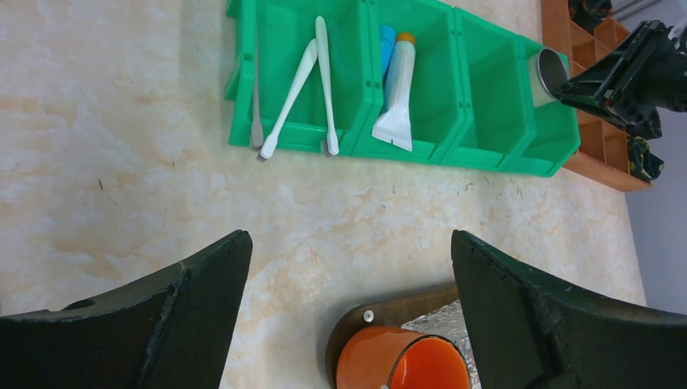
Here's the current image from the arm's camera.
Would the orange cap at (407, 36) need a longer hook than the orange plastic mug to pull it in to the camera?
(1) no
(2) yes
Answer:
2
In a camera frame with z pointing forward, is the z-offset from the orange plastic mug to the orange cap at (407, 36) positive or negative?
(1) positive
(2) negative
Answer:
1
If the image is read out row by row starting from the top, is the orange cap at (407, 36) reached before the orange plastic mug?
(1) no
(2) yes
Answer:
2
